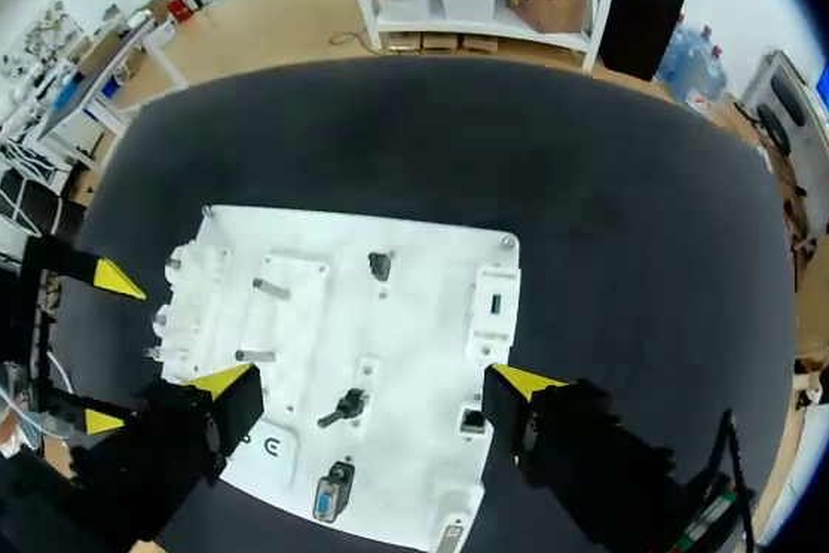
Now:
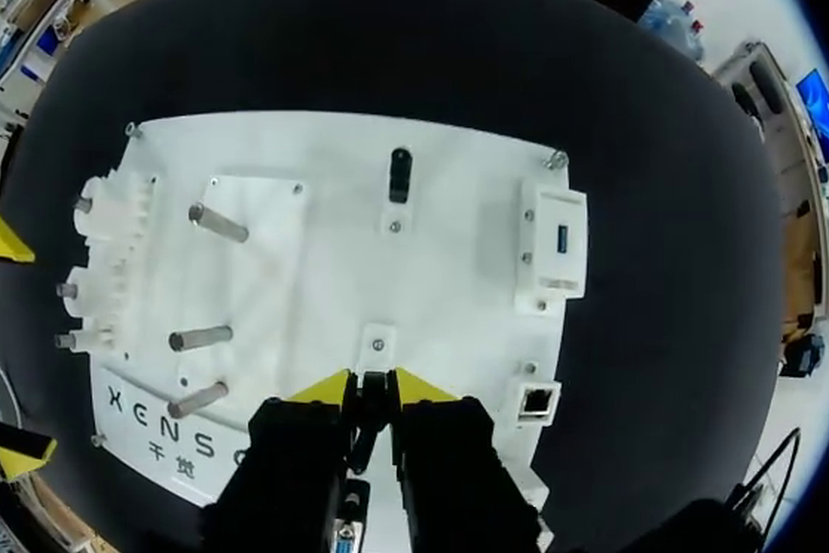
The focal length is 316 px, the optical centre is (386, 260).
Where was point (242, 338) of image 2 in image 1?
[281, 361]
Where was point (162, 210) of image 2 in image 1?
[231, 274]
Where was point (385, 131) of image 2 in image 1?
[382, 230]
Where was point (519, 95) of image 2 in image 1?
[486, 190]
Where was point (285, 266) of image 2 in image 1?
[313, 318]
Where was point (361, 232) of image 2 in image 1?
[362, 298]
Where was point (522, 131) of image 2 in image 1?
[485, 220]
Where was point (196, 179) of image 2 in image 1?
[255, 254]
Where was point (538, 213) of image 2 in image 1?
[478, 286]
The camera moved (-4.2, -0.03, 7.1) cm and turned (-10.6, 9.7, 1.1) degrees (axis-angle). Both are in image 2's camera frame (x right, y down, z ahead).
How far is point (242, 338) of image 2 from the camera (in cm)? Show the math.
Match in image 1: (281, 361)
Lens distortion: too large to triangulate
Estimated depth: about 13.7 cm
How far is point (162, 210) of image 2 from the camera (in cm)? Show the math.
Match in image 1: (231, 274)
Lens distortion: too large to triangulate
Estimated depth: about 14.9 cm
